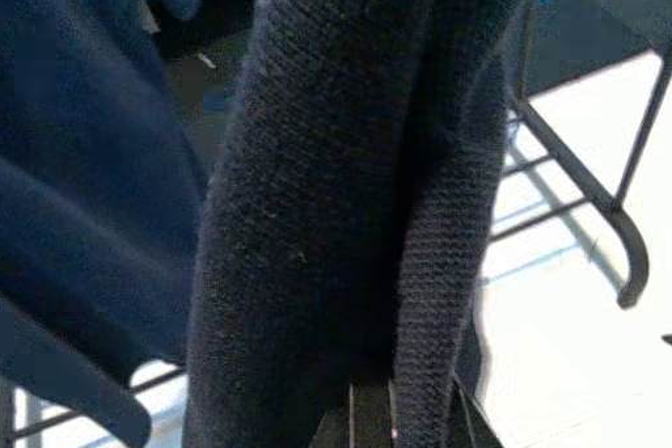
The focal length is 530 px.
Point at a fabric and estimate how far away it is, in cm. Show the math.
Position in the image: (345, 222)
Edge pixels: (198, 257), (468, 300)
Size in the image = √((468 − 198)² + (300 − 257)²) = 273 px
Actual size ≈ 3.8 cm
Depth = focal length × actual size / size in the image = 530 × 3.8 / 273 = 7.4 cm
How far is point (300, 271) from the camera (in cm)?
7.4
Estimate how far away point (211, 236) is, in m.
0.07
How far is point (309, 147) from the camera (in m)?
0.07
